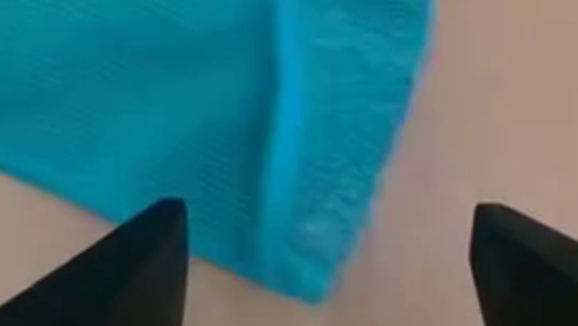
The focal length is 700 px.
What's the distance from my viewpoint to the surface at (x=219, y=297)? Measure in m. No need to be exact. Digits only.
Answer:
0.15
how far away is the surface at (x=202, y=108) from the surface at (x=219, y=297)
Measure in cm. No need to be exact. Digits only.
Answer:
4
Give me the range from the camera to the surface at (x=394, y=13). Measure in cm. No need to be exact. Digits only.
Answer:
16
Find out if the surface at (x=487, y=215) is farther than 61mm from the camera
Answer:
Yes
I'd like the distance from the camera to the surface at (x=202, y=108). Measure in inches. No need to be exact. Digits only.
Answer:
6
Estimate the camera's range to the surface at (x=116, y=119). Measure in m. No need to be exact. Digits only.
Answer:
0.15
